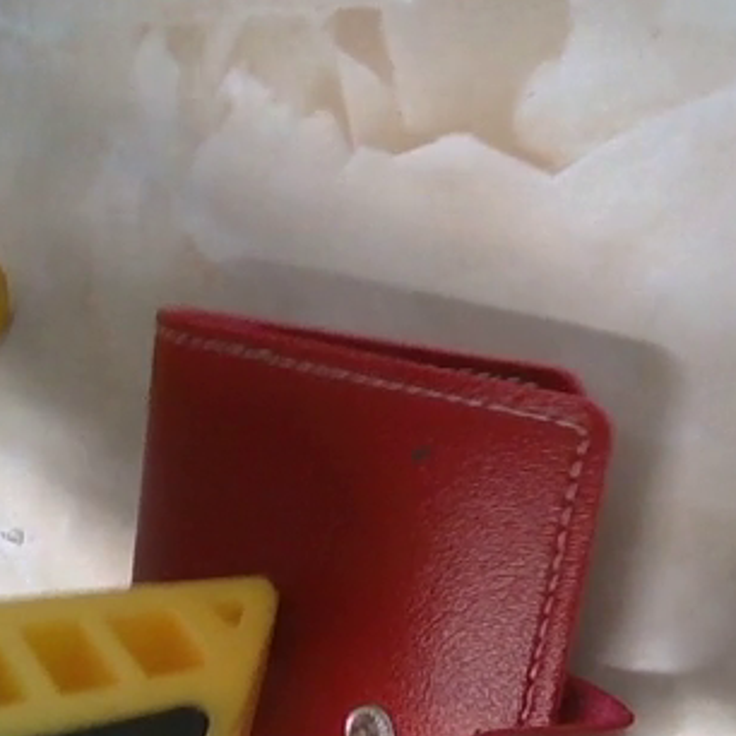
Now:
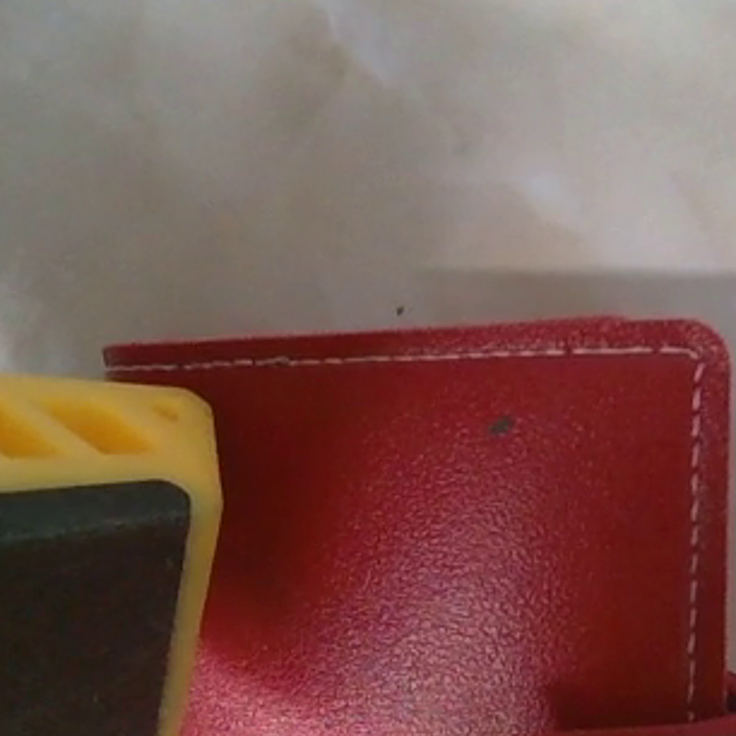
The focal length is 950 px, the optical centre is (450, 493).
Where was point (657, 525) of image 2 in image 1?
[406, 557]
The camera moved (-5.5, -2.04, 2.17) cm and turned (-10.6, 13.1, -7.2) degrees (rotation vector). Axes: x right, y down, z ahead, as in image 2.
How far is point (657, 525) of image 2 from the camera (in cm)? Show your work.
Match in image 1: (406, 557)
Lens distortion: small
With the camera's turn undone = (406, 557) rotated by (10.6, -13.1, 7.2) degrees = (184, 359)
Parallax in x = 184 - 657 = -473 px
Pixels from centre = 184 - 450 = -266 px
Depth = (focal length * move right - pixels from centre * move ahead) / parallax = (950 * (-5.5) - (-266) * 2.17) / (-473) = (-5225 - (-577.22)) / (-473) = -4647.78 / (-473) = 9.8 cm
